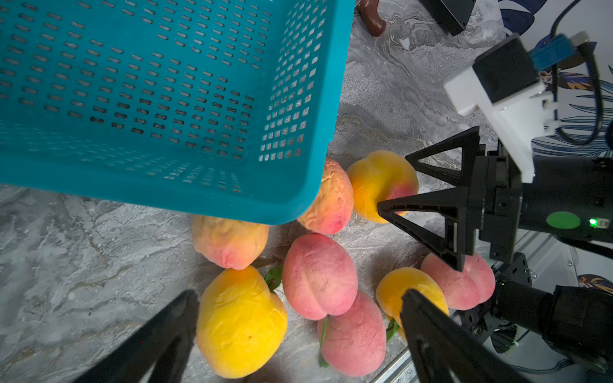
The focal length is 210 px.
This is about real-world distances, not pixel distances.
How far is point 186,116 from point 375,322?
271mm

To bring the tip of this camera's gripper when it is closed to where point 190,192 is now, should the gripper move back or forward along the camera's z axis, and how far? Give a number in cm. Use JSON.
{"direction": "forward", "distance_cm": 2.7}

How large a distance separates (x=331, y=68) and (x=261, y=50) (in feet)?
0.407

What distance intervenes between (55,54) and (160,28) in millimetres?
85

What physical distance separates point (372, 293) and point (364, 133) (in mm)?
207

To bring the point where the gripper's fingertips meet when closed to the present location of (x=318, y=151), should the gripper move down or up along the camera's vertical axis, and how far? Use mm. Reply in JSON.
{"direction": "up", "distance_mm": 71}

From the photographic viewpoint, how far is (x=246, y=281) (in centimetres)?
18.2

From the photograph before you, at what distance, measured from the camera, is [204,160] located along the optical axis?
0.698 ft

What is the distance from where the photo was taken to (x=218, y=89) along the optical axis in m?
0.225

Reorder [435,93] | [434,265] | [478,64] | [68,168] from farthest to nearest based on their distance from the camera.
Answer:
[435,93] → [434,265] → [478,64] → [68,168]

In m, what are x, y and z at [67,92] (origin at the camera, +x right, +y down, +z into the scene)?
(-0.198, -0.070, 0.180)

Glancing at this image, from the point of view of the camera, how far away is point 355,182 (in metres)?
0.235

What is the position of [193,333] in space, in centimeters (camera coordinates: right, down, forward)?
(-4.7, 6.2, 9.3)

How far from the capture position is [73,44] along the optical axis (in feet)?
0.601

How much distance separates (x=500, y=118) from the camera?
16.5 cm

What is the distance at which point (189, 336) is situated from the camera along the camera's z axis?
8.8cm

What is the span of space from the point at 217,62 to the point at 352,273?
24.3 centimetres

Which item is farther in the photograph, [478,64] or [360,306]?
[360,306]

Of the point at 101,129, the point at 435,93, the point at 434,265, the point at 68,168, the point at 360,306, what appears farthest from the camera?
the point at 435,93

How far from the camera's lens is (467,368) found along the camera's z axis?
0.212 ft

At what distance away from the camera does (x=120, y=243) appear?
19.4cm

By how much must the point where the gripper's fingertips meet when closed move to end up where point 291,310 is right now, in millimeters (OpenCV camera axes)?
(-13, 92, 157)

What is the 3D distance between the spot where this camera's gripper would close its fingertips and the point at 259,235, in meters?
0.092

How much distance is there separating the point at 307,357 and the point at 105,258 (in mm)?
235

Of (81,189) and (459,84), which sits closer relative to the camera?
(81,189)

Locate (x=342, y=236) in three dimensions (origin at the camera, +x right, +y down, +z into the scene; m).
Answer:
(0.053, 0.067, 0.280)

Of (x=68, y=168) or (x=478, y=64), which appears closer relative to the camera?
(x=68, y=168)
